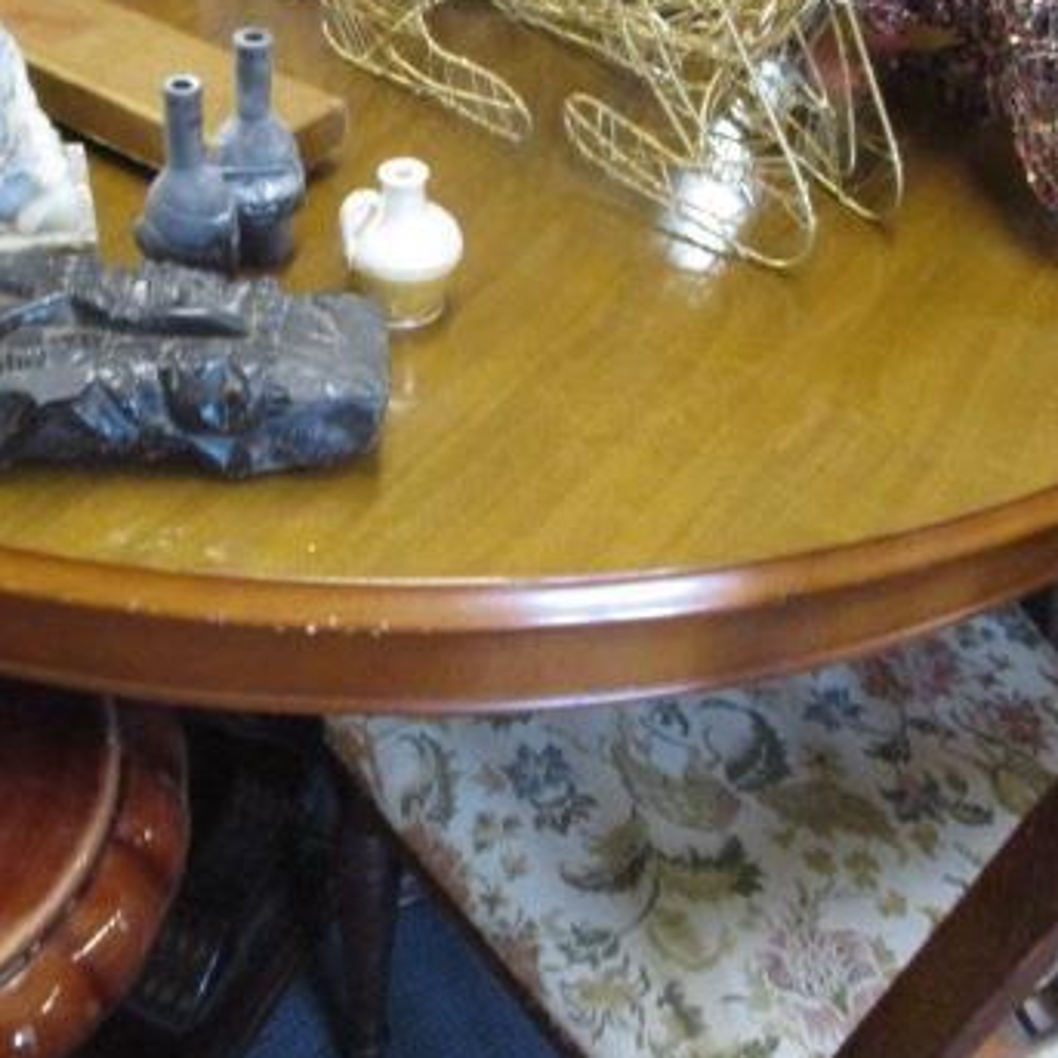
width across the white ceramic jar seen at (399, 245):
2.3 in.
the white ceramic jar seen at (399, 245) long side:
3.3 in.
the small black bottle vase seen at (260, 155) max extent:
4.8 in.
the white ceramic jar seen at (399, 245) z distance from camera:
44.7 in.
